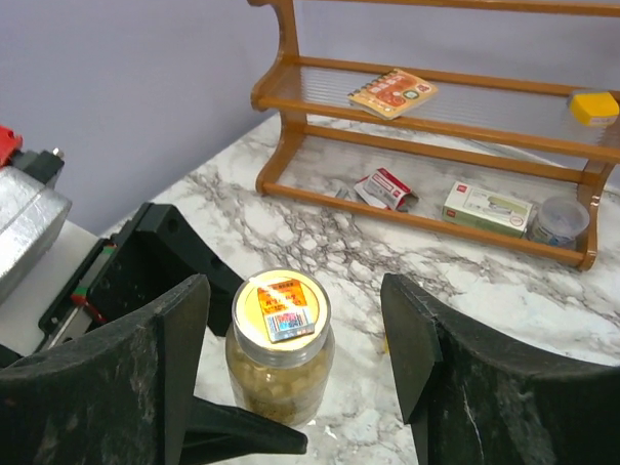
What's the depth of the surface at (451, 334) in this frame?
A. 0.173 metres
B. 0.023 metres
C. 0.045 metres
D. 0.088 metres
D
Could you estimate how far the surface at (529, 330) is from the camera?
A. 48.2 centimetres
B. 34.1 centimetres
A
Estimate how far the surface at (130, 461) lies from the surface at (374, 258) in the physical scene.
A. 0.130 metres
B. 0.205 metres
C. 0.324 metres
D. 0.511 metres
D
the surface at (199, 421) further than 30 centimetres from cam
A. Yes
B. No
B
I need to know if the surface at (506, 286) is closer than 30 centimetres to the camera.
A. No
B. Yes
A
